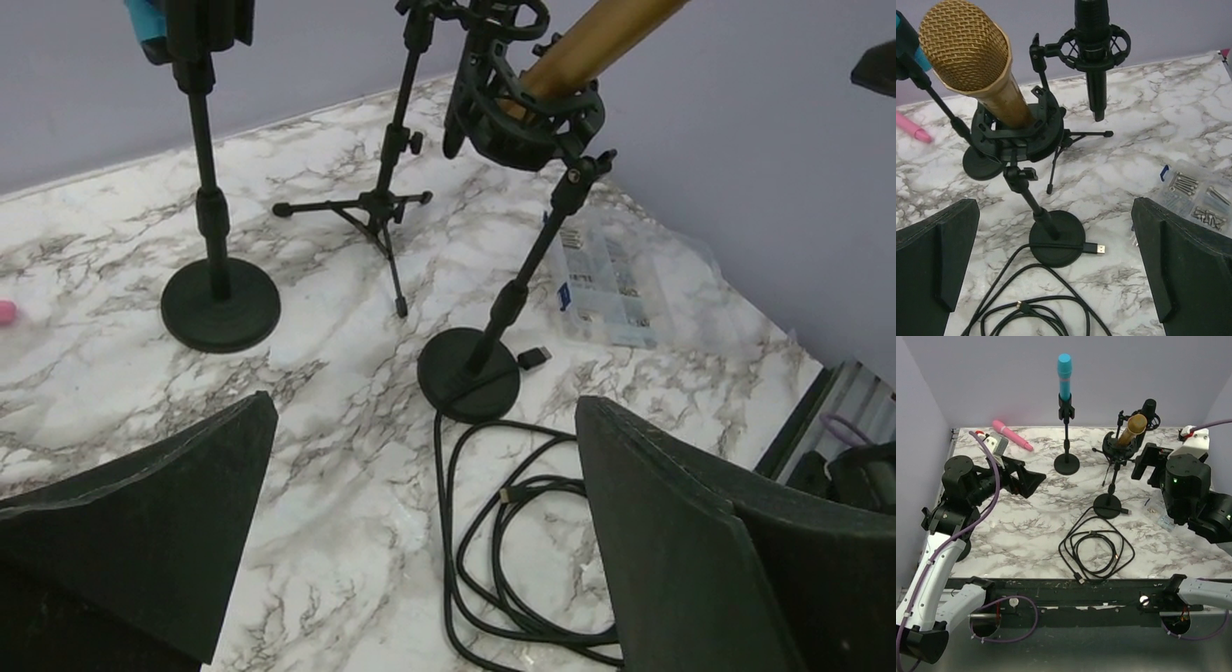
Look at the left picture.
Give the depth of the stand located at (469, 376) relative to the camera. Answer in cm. 55.6 cm
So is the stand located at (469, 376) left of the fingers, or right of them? right
